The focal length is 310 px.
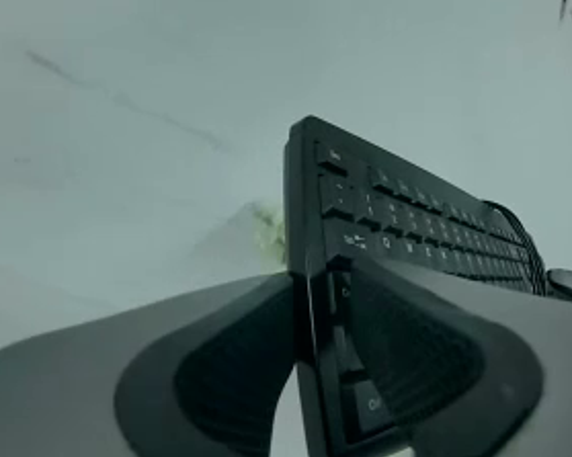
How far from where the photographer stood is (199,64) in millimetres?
413

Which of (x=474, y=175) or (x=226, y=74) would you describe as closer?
(x=226, y=74)

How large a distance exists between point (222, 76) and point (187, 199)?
7.85 inches

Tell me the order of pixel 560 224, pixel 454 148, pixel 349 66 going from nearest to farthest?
pixel 349 66
pixel 454 148
pixel 560 224

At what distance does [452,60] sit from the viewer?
60.4 cm

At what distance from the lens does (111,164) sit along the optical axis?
425 millimetres

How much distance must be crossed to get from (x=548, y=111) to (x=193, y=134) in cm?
128.4

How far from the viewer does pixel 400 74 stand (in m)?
0.558

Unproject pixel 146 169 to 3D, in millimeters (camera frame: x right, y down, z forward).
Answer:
(-208, -78, 446)

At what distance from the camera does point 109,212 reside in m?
0.449

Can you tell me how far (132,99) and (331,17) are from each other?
36.5cm

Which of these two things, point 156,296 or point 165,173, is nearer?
point 165,173

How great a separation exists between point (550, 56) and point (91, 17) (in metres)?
1.446

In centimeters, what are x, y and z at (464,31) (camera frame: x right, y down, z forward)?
(45.7, -47.2, 59.0)

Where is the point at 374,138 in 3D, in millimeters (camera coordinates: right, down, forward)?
(177, -175, 588)

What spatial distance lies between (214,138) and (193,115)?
0.047 metres

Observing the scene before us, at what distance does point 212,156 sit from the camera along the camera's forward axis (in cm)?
47.6

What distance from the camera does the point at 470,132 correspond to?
715 mm

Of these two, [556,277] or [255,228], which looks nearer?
[556,277]

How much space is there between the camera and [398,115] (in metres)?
0.593

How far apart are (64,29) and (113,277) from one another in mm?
371

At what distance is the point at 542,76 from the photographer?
0.820m

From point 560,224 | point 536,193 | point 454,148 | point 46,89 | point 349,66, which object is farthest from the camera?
point 560,224
